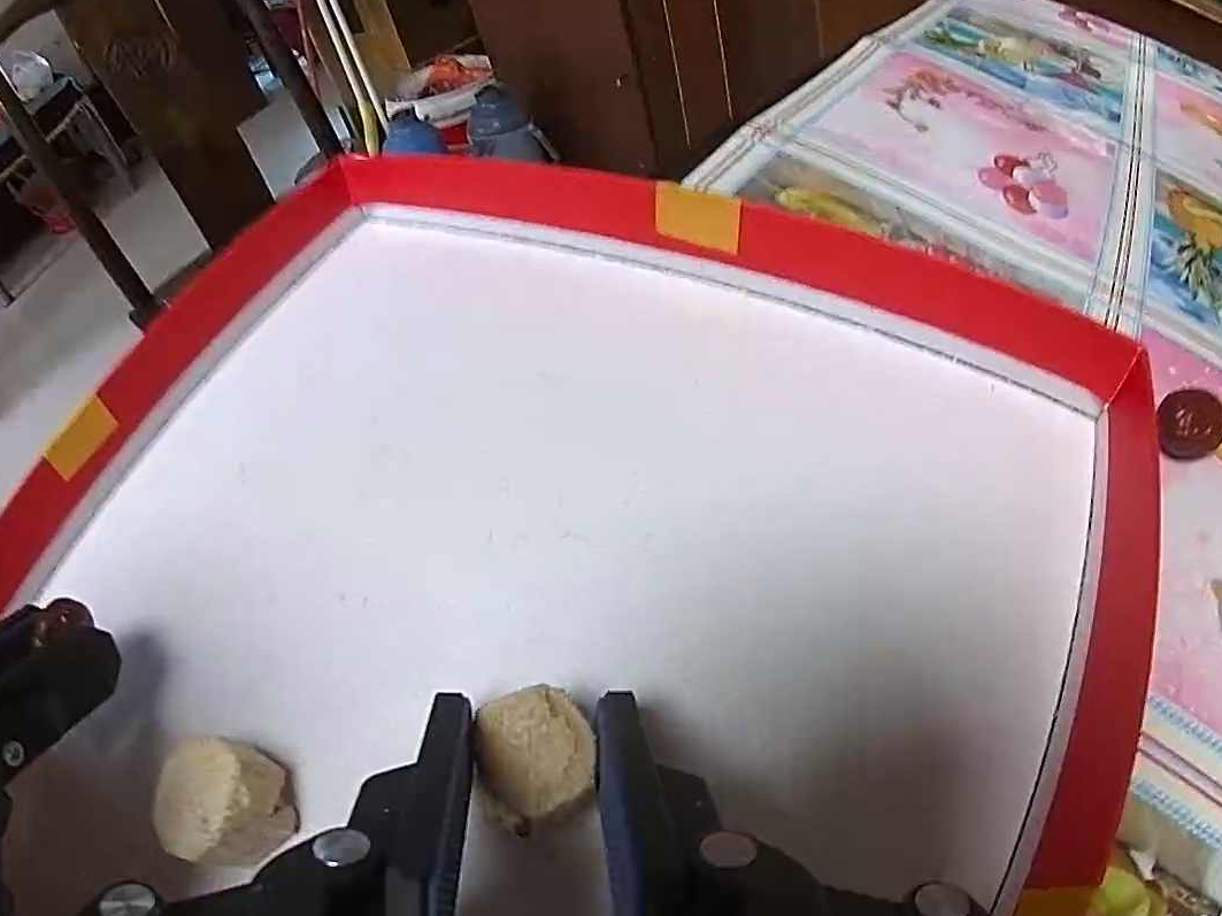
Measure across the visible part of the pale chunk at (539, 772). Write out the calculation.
Actual size: about 2.3 cm
Edge pixels: (513, 691), (556, 821)
Size in pixels = sqrt((556 - 513)^2 + (821 - 691)^2) = 137 px
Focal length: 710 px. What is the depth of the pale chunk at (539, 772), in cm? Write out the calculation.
Depth = focal length * actual size / size in pixels = 710 * 2.3 / 137 = 11.9 cm
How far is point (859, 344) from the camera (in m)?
0.16
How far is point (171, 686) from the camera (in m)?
0.15
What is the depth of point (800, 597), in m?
0.14
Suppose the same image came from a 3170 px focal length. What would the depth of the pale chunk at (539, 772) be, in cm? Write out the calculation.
Depth = focal length * actual size / size in pixels = 3170 * 2.3 / 137 = 53.2 cm
